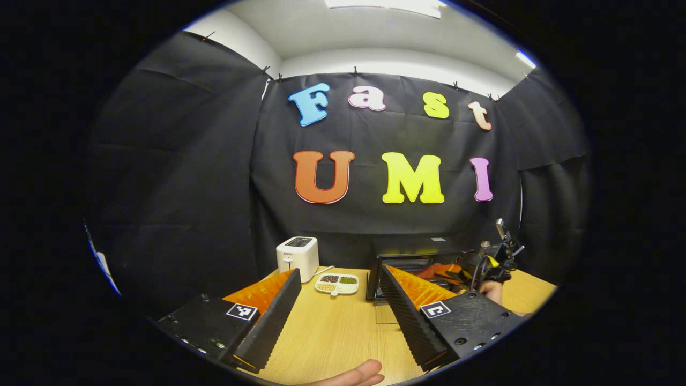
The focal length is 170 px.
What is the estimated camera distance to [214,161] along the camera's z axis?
0.59 meters

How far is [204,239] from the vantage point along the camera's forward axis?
21.21 inches

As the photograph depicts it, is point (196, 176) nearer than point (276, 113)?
Yes

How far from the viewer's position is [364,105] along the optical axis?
0.86 m

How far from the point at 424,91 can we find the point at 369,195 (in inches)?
35.30

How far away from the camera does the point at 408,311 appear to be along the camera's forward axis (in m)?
0.07

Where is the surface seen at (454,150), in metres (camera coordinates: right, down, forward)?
(0.642, -0.291, 0.785)

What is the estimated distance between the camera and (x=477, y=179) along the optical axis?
2.387 ft

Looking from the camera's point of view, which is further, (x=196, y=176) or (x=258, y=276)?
(x=258, y=276)

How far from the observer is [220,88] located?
0.52 meters

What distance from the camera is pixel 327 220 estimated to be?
31.86 inches

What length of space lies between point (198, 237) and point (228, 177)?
34.4cm

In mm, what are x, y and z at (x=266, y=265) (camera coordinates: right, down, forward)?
(-423, 451, 841)

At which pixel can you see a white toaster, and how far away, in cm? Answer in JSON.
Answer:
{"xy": [298, 257], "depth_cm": 52.7}

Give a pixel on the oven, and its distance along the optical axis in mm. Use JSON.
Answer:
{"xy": [415, 251], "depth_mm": 432}

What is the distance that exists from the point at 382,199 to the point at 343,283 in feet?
1.54

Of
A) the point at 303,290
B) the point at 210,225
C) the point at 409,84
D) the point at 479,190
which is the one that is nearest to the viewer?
the point at 303,290

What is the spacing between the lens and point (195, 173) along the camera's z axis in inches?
20.05

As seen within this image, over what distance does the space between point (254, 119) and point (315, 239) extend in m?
0.79
